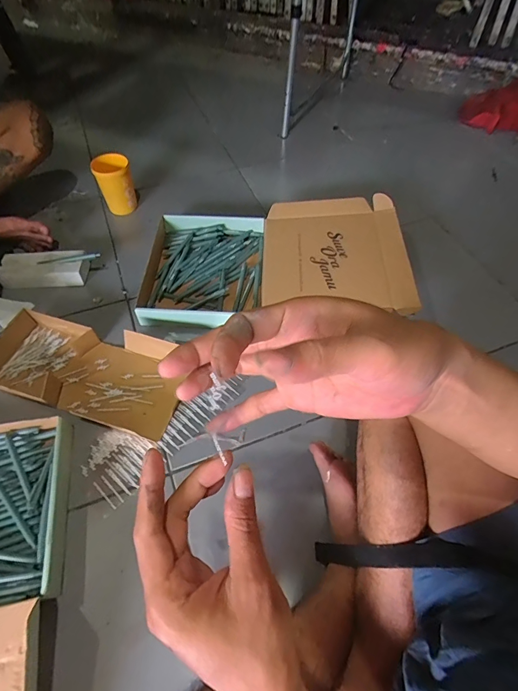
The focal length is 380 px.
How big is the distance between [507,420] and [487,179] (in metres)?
1.10

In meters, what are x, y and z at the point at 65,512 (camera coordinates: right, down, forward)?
(-0.298, 0.257, 0.578)

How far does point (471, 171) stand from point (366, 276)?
627mm

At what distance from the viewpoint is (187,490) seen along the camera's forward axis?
9.50 inches

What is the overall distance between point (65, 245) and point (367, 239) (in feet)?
2.37

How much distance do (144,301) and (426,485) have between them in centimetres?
61.1

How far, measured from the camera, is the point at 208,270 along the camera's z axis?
2.831 feet

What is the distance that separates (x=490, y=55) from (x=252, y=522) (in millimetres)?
1674

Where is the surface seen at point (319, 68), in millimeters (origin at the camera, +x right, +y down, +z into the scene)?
(234, -1074, 1459)

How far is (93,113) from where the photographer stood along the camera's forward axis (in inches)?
57.23

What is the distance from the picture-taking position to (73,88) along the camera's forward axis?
140.0 cm

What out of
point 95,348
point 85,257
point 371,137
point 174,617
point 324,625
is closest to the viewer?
point 174,617

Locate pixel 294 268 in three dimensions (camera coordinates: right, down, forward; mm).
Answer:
(77, -164, 807)

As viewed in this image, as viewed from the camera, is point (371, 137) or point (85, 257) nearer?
point (85, 257)

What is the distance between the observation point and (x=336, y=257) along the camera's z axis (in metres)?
0.80

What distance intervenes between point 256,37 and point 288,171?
59.3 centimetres

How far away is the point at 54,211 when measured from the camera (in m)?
0.97

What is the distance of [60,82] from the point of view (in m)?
1.38

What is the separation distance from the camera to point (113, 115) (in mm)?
1471

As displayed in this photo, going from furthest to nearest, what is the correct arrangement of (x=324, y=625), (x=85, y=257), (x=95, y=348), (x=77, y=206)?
(x=77, y=206) > (x=85, y=257) > (x=95, y=348) > (x=324, y=625)

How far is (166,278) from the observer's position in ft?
2.77

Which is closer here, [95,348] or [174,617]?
[174,617]

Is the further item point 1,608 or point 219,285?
point 219,285
